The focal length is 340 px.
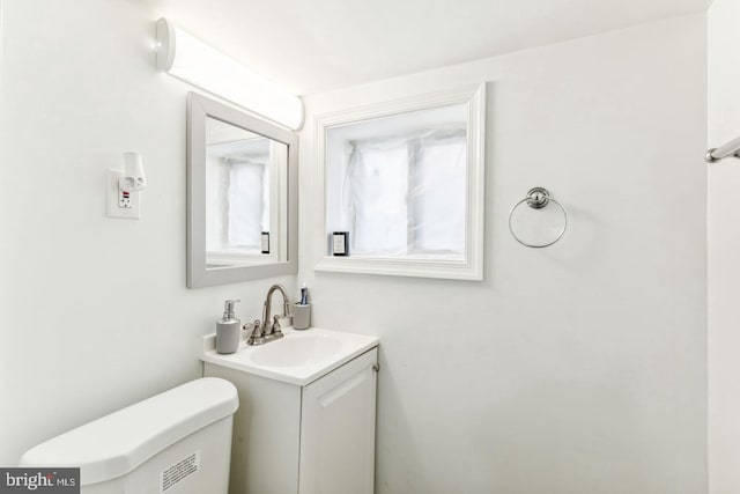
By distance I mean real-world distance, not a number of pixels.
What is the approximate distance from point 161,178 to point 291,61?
0.75m

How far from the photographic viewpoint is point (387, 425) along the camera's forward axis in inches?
64.8

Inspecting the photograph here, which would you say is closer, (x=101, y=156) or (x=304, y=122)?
(x=101, y=156)

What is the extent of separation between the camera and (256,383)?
1.28m

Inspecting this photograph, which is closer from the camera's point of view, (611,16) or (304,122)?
(611,16)

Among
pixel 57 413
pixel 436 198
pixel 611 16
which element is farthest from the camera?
pixel 436 198

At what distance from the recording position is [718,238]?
107 cm

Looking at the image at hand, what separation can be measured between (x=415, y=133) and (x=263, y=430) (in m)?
1.53

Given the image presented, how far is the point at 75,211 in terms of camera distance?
1003 millimetres

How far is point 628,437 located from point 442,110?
151cm

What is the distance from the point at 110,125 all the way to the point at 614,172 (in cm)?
173

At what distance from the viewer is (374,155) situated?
1910mm

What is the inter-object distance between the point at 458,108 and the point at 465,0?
52 cm

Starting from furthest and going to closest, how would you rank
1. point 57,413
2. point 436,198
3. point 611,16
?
point 436,198, point 611,16, point 57,413

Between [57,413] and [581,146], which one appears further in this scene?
[581,146]

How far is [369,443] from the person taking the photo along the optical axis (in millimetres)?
1598

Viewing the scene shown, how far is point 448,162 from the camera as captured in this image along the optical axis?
1737 millimetres

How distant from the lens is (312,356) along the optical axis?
1.70 metres

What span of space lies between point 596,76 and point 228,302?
169cm

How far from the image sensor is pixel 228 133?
1.51 m

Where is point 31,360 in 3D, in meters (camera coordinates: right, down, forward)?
(-0.92, 0.31, 0.92)

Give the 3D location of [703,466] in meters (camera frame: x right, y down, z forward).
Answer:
(1.13, 0.74, 1.15)

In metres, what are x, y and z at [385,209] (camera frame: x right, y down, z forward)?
(0.09, -0.21, 1.89)
